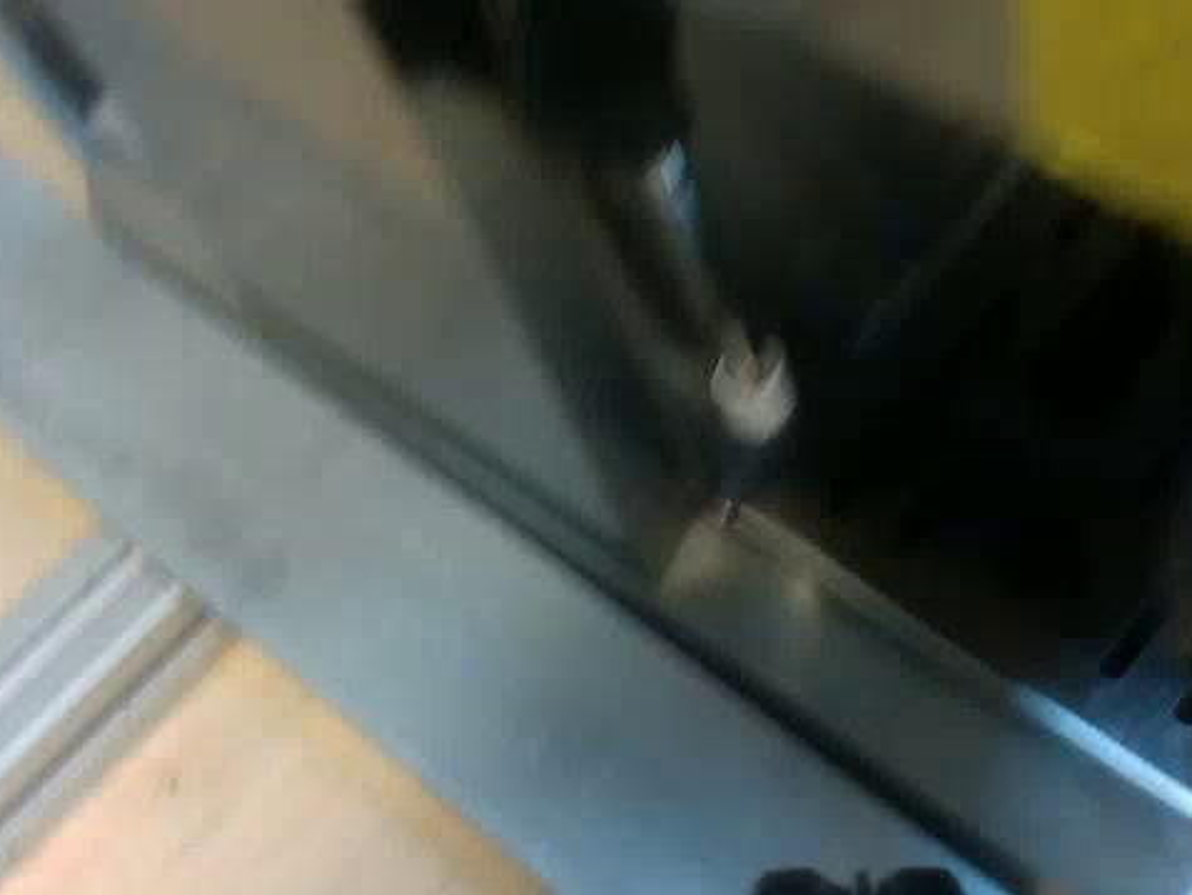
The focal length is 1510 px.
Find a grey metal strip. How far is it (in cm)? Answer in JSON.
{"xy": [539, 709], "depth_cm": 28.9}
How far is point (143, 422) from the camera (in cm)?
32.3
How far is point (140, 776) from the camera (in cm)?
34.7
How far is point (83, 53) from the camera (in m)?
0.265
